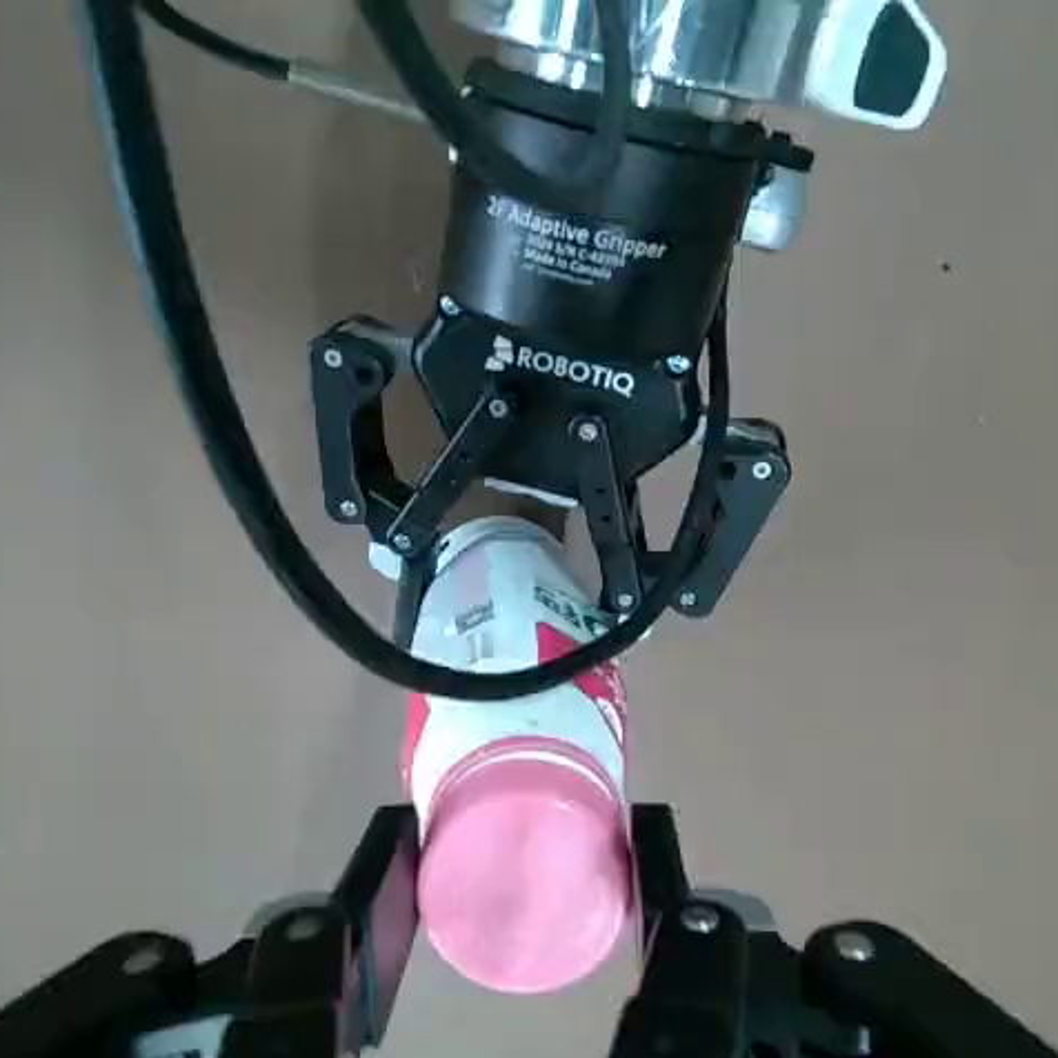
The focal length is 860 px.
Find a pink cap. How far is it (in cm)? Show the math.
Pixel: (525, 894)
Endpoints: (524, 759), (524, 992)
Size in the image = 992 − 759 = 233 px
True size ≈ 3.7 cm
Distance from the camera = focal length × true size ÷ size in the image = 860 × 3.7 ÷ 233 = 13.7 cm
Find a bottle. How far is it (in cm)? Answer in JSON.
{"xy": [516, 779], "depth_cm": 14.0}
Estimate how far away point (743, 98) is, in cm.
16.4
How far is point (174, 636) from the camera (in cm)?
32.7
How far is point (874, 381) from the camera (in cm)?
37.1
